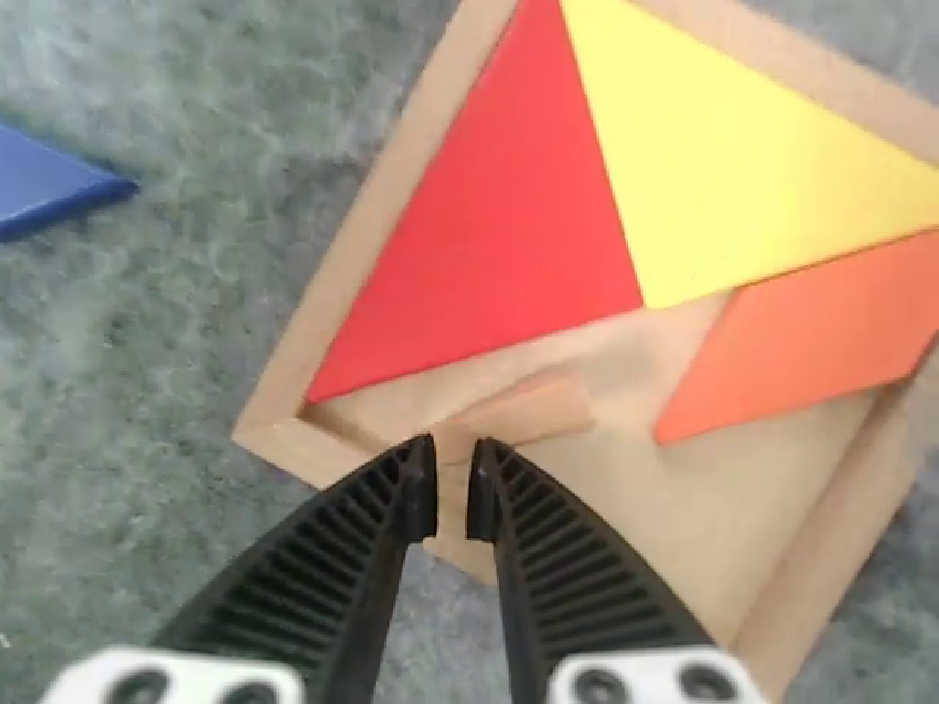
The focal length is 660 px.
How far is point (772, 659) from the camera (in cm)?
13.3
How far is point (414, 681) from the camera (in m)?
0.144
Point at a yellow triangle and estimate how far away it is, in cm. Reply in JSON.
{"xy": [744, 184], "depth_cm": 12.7}
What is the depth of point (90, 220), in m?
0.142
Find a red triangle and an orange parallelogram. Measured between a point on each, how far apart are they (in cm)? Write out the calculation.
Red triangle: pixel (506, 253), depth ≈ 12.9 cm
Orange parallelogram: pixel (826, 330), depth ≈ 12.8 cm
Offset in the image plane ≈ 6.4 cm
Depth offset = 12.9 − 12.8 = 0.1 cm
Distance = √(offset in the image plane² + depth offset²) = √(6.4² + 0.1²) = 6.4 cm
